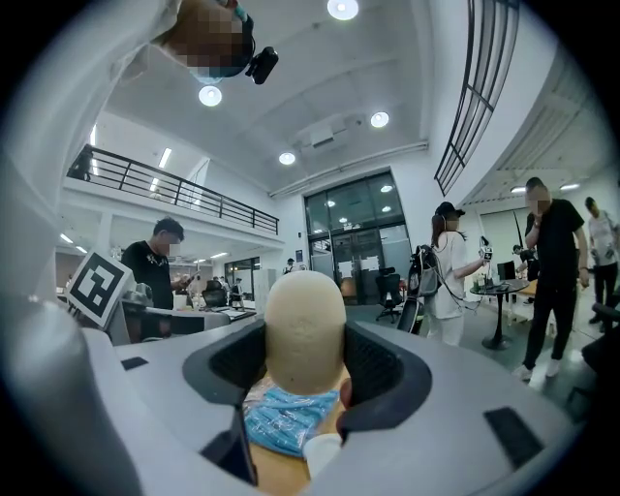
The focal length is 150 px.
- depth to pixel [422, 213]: 3.52 meters
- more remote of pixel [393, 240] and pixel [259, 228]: Pixel [259, 228]
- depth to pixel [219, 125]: 2.94 meters
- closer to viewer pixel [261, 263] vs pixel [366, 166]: Pixel [366, 166]
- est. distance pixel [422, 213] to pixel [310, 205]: 3.84 meters
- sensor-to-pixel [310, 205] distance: 5.52 meters
